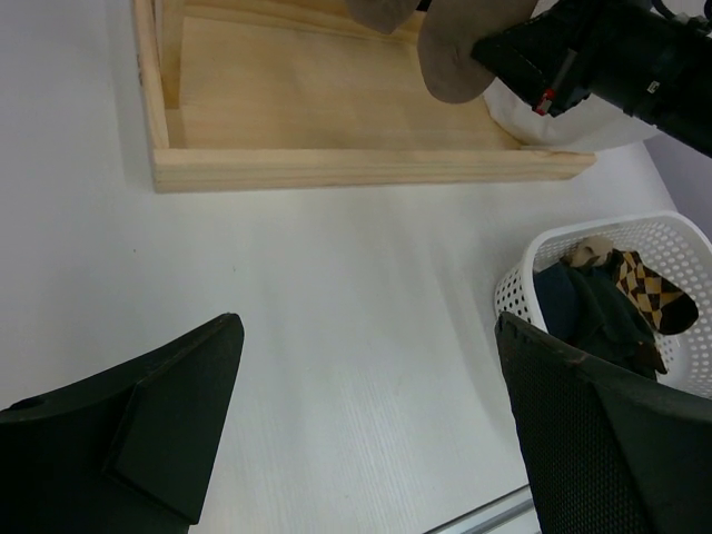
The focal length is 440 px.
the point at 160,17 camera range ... 341 mm
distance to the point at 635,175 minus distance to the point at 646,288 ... 113 mm
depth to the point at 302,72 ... 517 mm
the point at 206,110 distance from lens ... 450 mm
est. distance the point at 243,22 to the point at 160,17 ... 191 mm
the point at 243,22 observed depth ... 507 mm
